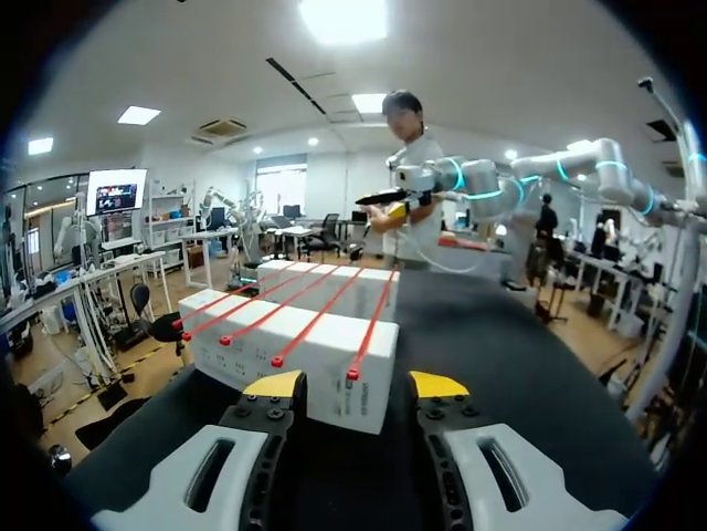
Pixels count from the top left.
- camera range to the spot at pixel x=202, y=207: 2354 mm
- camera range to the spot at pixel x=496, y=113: 2367 mm
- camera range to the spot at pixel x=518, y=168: 687 mm
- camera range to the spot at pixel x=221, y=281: 3060 mm
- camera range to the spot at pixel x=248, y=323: 216 mm
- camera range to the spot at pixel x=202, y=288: 2696 mm
